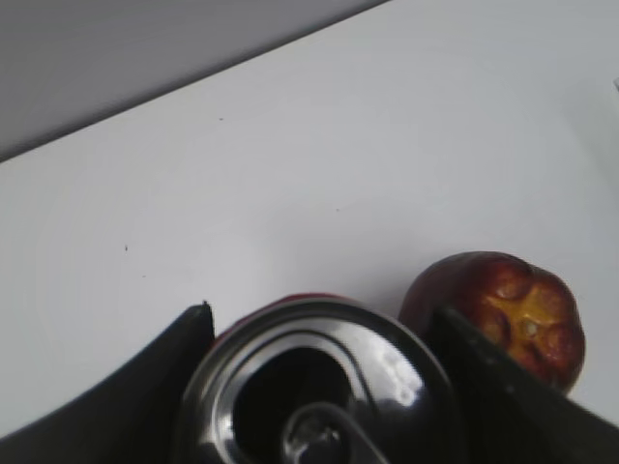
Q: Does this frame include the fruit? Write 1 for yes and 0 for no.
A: 1
